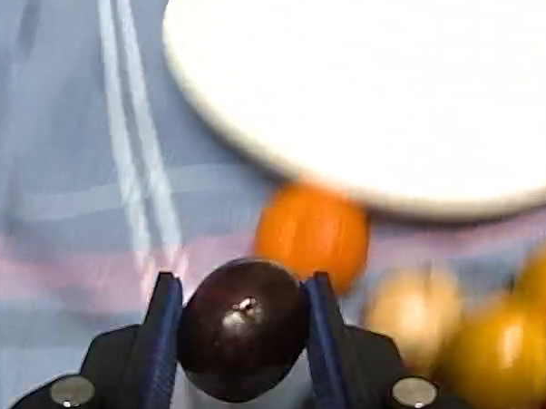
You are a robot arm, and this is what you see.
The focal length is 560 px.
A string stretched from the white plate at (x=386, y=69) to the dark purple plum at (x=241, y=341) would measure 23.7 cm.
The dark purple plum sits 10.2 cm from the camera.
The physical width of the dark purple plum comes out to 2.5 cm.
